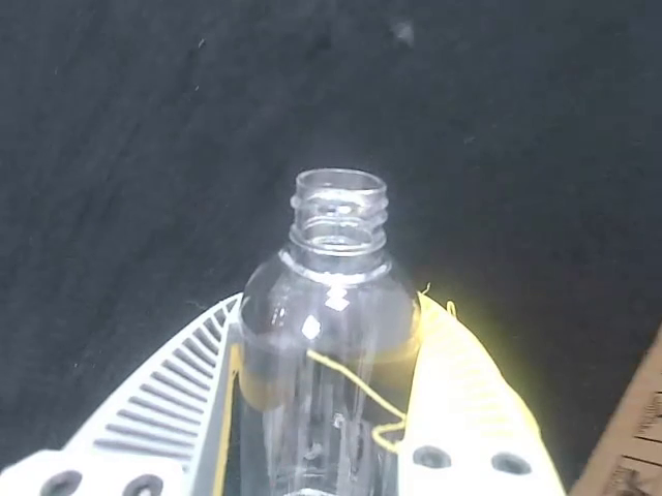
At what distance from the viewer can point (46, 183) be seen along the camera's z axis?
0.186 m

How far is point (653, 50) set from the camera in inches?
9.67

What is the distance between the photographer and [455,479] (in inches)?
2.90

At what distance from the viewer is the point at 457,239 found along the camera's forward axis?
0.206 metres

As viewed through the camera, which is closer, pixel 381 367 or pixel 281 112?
pixel 381 367

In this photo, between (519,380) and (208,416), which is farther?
(519,380)

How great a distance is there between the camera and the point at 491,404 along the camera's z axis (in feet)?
0.298

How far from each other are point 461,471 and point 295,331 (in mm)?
43

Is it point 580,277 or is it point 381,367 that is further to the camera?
point 580,277

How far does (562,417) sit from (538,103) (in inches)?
5.64

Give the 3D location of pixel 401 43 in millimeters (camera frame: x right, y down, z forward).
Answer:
(39, -94, 223)

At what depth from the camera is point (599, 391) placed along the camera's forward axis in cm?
20.1

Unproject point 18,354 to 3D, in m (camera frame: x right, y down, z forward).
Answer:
(-0.110, 0.041, 0.172)

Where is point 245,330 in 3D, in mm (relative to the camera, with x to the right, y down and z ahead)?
(-17, 21, 110)

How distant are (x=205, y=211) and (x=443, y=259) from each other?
0.103 m

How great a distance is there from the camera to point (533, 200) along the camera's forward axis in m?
0.216

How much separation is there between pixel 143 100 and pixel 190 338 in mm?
129

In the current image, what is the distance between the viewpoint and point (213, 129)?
0.200 meters

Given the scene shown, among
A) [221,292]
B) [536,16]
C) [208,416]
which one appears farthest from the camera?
[536,16]

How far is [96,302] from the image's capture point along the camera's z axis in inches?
7.07

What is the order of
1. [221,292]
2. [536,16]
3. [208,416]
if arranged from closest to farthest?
[208,416] → [221,292] → [536,16]

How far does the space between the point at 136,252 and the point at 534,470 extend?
0.156 metres

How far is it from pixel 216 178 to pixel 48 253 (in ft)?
0.230
